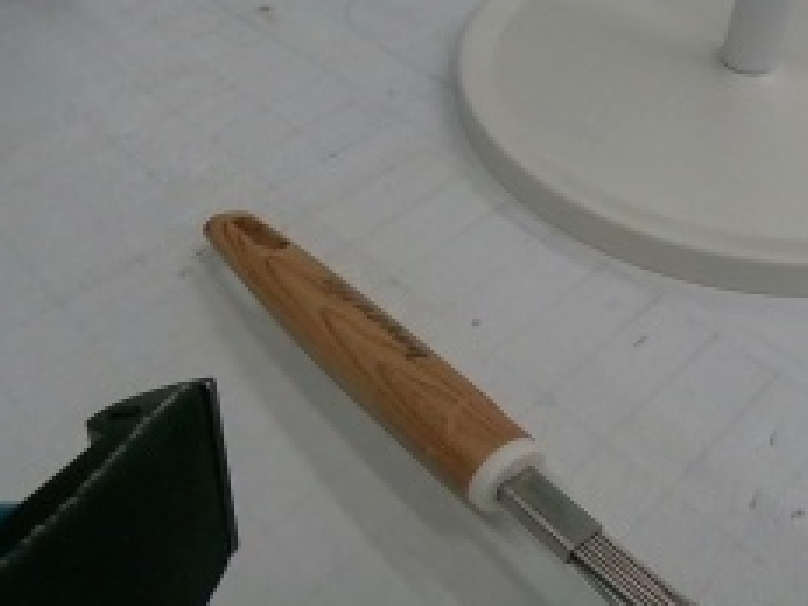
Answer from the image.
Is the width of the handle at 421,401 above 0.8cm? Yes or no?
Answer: yes
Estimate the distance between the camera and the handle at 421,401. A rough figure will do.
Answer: 16cm or so.
